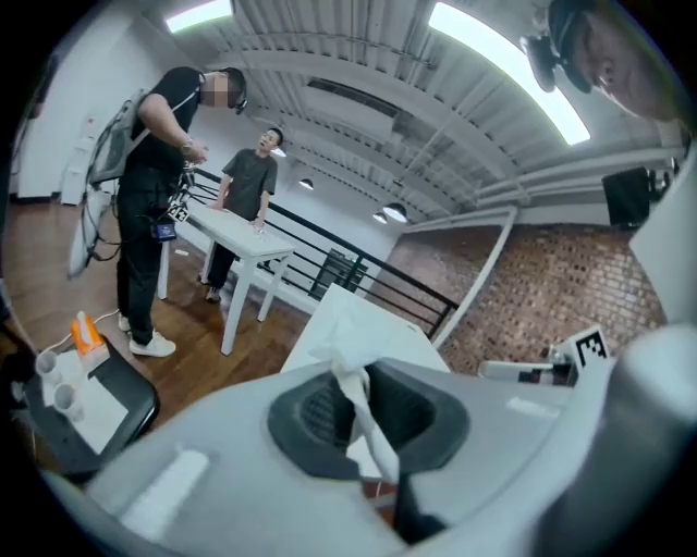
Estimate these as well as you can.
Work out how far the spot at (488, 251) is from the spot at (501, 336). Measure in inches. Somewhere around 47.6 inches.
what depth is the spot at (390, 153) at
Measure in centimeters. The spot at (390, 153) sits about 271.1 centimeters away.
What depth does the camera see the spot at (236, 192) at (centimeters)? Estimated at 109.5 centimeters.
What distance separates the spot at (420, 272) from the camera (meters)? That's 3.408 meters.
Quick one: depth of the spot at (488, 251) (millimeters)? Approximately 1901 millimeters.
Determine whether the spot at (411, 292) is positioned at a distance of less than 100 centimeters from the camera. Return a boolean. false
